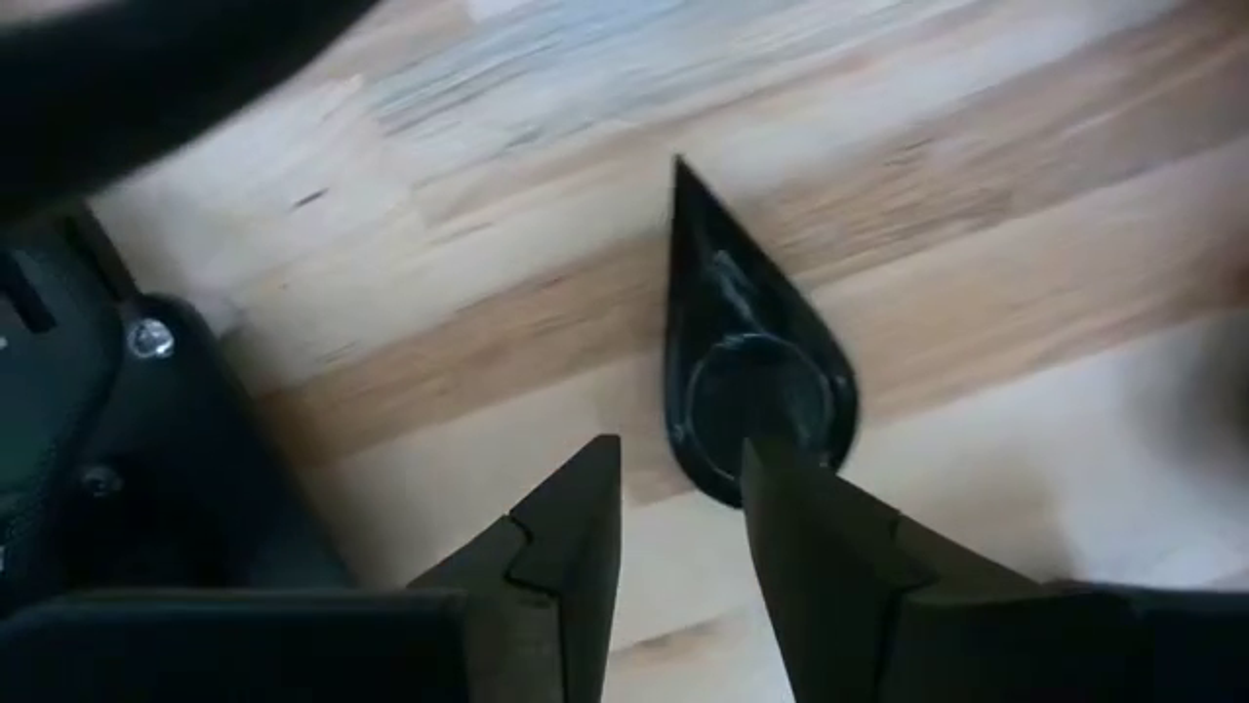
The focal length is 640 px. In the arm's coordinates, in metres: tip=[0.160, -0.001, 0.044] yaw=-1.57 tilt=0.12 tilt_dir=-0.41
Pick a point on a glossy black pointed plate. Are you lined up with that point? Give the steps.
Glossy black pointed plate: at (756, 368)
Going straight down, the gripper lands at: (660, 387)
Gap right in the image ≈ 0.023 m
Gap up in the image ≈ 0.006 m
Image right, in the arm's axes = (cos(yaw), sin(yaw)) = (cos(-1.57), sin(-1.57)) = (0.001, -1.000)
Image up, in the arm's axes = (-sin(yaw), cos(yaw)) = (1.000, 0.001)
Move = gap right · image right + gap up · image up = 0.023 · (0.001, -1.000) + 0.006 · (1.000, 0.001) = (0.006, -0.023) m
New position = tip + move = (0.160, -0.001) + (0.006, -0.023) = (0.166, -0.024) m
Length of the move = √(0.006² + (-0.023)²) = 0.024 m
Lined up (within 0.02 m)? 0.024 ≥ 0.02, so no
